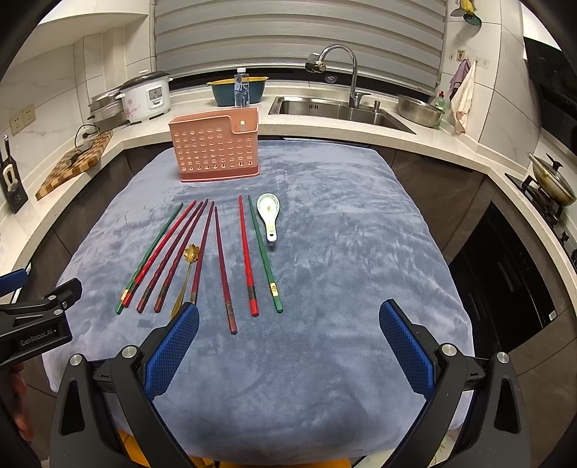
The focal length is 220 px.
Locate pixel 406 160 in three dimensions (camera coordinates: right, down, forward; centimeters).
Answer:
(41.6, -29.5, 68.6)

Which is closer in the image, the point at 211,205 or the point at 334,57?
the point at 211,205

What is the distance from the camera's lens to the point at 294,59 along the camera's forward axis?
2.903 ft

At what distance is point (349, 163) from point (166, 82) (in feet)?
3.024

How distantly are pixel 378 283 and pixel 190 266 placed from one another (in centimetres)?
25.9

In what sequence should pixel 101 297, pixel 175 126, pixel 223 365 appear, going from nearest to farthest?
pixel 223 365 < pixel 101 297 < pixel 175 126

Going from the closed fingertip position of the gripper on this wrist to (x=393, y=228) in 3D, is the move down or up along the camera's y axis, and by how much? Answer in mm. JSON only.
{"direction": "up", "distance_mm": 59}

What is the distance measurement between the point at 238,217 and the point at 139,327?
232 mm

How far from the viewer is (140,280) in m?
0.265

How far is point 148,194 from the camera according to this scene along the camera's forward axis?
42.4cm

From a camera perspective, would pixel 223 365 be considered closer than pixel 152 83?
Yes

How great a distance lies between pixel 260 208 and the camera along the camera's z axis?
369mm

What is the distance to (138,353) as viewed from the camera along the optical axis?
2.48 inches

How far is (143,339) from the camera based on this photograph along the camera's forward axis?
8.32 inches

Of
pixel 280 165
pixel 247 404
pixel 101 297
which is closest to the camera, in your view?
pixel 247 404

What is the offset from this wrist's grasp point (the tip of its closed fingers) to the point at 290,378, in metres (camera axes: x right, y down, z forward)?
(-0.001, 0.103, 0.068)

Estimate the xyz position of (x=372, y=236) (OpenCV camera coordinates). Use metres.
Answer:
(0.130, -0.009, 0.338)

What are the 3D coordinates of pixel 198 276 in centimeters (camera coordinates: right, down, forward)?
(-12.2, 4.6, 28.0)

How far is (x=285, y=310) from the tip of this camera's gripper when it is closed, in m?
0.133

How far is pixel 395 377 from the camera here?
7.62 inches

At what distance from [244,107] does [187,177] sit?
45.9cm

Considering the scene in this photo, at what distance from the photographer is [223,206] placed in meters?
0.389

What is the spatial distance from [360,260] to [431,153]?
2.071ft

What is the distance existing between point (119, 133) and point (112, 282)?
0.833 meters

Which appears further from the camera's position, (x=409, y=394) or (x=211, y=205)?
(x=211, y=205)

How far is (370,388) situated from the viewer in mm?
188

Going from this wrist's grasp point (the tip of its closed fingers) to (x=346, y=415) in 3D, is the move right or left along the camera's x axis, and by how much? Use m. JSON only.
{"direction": "right", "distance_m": 0.055}
